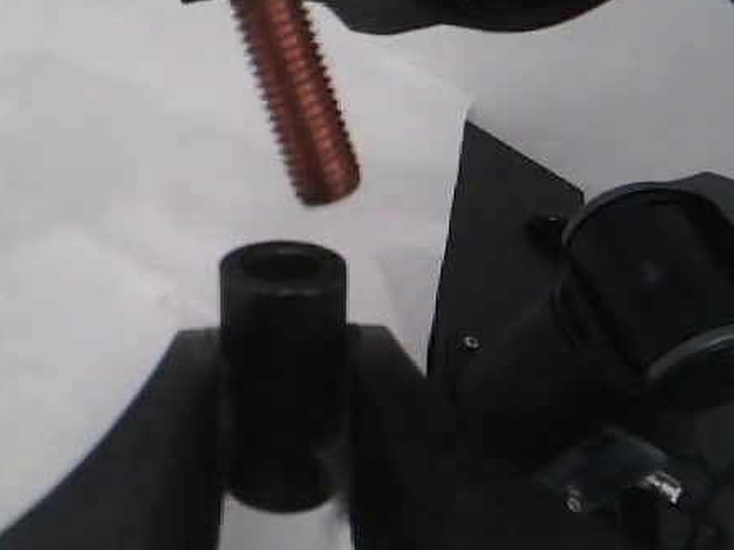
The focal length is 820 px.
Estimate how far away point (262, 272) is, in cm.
11.3
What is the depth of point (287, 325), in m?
0.10
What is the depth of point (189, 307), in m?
0.41
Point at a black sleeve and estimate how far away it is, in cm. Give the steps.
Location: (284, 353)
Opposite edges: (284, 242), (284, 512)
Size in the image = 512 − 242 = 270 px
True size ≈ 3.5 cm
Depth = focal length × true size ÷ size in the image = 820 × 3.5 ÷ 270 = 10.6 cm
